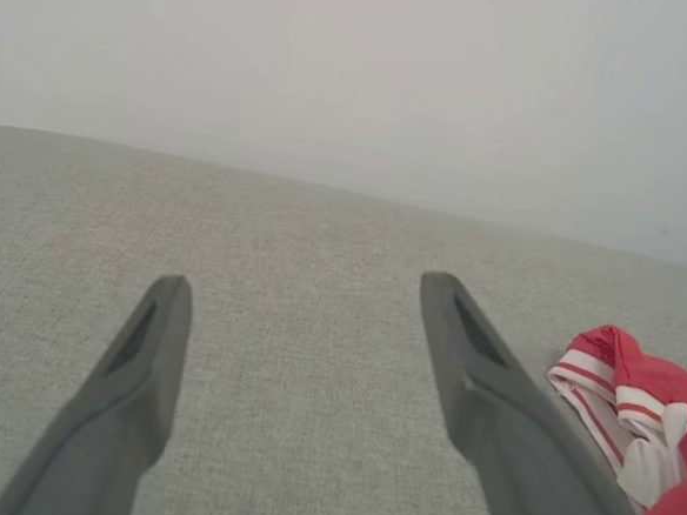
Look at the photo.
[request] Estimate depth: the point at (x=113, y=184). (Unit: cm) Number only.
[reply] 41.1
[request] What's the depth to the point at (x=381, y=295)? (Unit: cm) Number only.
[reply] 35.2
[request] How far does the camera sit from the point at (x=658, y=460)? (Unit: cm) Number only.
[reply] 25.7
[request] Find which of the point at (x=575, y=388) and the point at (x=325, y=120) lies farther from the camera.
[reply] point at (x=325, y=120)
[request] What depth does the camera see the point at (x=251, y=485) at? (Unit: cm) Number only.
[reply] 23.1
